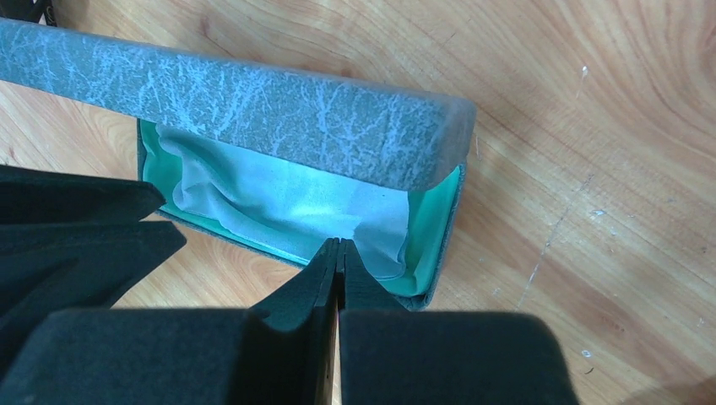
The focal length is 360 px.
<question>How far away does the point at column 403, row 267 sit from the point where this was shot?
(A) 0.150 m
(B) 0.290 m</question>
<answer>(A)</answer>
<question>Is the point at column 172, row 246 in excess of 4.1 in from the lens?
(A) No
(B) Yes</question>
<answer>(B)</answer>
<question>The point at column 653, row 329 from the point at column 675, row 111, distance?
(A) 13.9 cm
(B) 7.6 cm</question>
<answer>(B)</answer>
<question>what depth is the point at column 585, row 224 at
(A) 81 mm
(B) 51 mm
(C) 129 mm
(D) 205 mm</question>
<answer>(C)</answer>
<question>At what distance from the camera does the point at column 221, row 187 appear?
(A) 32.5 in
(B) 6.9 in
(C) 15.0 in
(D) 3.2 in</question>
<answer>(B)</answer>
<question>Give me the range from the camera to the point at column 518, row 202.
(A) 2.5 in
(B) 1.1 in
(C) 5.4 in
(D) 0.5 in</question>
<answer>(C)</answer>
